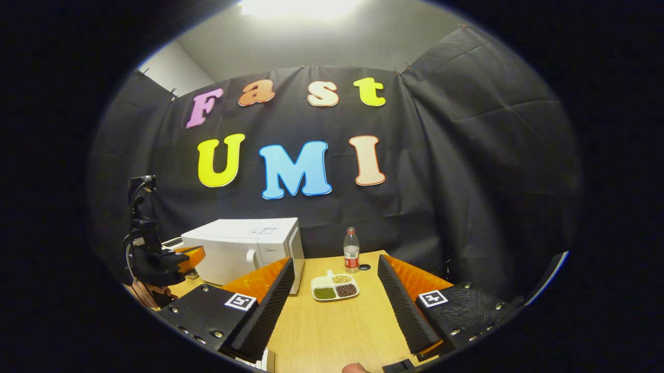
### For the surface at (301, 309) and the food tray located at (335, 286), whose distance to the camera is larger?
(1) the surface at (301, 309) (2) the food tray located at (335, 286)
(2) the food tray located at (335, 286)

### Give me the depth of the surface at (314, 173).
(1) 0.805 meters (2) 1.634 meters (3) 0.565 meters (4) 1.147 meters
(1) 0.805 meters

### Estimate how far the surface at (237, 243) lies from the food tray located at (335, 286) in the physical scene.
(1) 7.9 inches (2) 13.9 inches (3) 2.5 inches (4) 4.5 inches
(2) 13.9 inches

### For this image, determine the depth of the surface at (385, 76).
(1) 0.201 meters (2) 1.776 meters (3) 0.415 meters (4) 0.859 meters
(4) 0.859 meters

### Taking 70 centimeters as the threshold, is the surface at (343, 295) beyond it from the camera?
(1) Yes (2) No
(2) No

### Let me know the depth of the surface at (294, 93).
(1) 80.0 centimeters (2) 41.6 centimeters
(1) 80.0 centimeters

